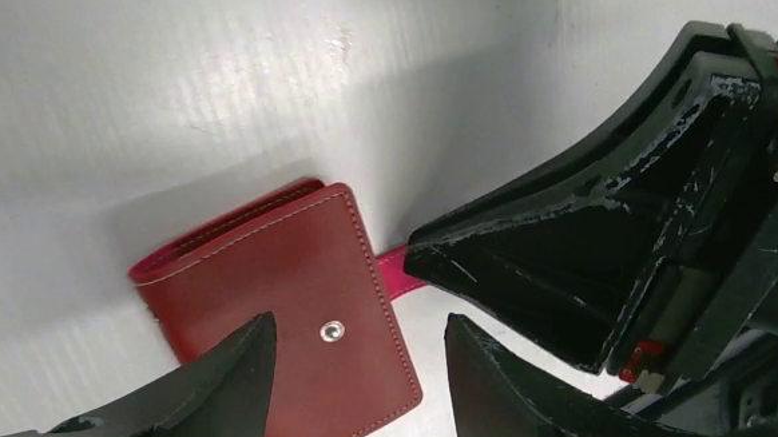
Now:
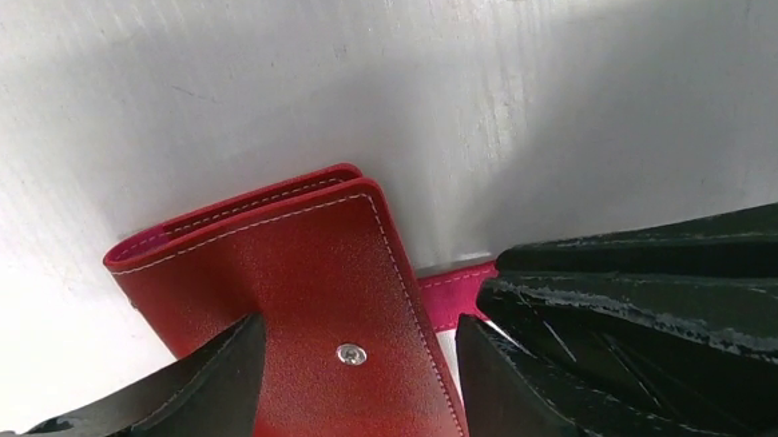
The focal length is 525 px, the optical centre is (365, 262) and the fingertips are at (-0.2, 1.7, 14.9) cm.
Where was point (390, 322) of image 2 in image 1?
[360, 298]
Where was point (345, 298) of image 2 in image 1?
[326, 282]
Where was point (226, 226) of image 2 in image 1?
[234, 234]
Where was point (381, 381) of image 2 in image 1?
[354, 352]
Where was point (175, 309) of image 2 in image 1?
[189, 313]
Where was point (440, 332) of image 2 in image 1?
[394, 299]
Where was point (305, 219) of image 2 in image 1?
[297, 219]
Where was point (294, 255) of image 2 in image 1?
[288, 251]
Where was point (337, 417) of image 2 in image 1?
[321, 394]
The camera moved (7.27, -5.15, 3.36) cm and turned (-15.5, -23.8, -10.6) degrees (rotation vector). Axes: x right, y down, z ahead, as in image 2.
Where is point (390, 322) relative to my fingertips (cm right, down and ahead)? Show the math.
In image 1: (360, 298)
Lens distortion: small
Without the rotation = (360, 298) rotated by (15.5, 23.8, 10.6) degrees = (600, 170)
Parallax in x = 600 - 390 = 210 px
Pixels from centre = 600 - 365 = 235 px
Depth = (focal length × move right - pixels from centre × move ahead) / parallax = (525 × 7.27 - 235 × 3.36) / 210 = (3816.75 - 789.6) / 210 = 3027.15 / 210 = 14.4 cm
Right of the camera = (x - centre x) × depth / focal length = (390 - 365) × 14.4 / 525 = 0.7 cm
Down from the camera = (y - centre y) × depth / focal length = (322 - 262) × 14.4 / 525 = 1.6 cm
Offset = (right, down, depth) - fingertips = (0.7, 1.6, 14.4) - (-0.2, 1.7, 14.9) = (0.9, -0.1, -0.5) cm
Is that point where the fingertips would close? yes
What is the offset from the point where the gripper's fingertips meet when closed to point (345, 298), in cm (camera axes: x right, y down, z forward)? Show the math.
In image 1: (326, 282)
Lens distortion: small
Without the rotation = (326, 282) rotated by (15.5, 23.8, 10.6) degrees = (565, 147)
Parallax in x = 565 - 345 = 220 px
Pixels from centre = 565 - 365 = 200 px
Depth = (focal length × move right - pixels from centre × move ahead) / parallax = (525 × 7.27 - 200 × 3.36) / 220 = (3816.75 - 672) / 220 = 3144.75 / 220 = 14.3 cm
Right of the camera = (x - centre x) × depth / focal length = (345 - 365) × 14.3 / 525 = -0.5 cm
Down from the camera = (y - centre y) × depth / focal length = (298 - 262) × 14.3 / 525 = 1.0 cm
Offset = (right, down, depth) - fingertips = (-0.5, 1.0, 14.3) - (-0.2, 1.7, 14.9) = (-0.3, -0.7, -0.6) cm
Is that point where the fingertips would close? yes
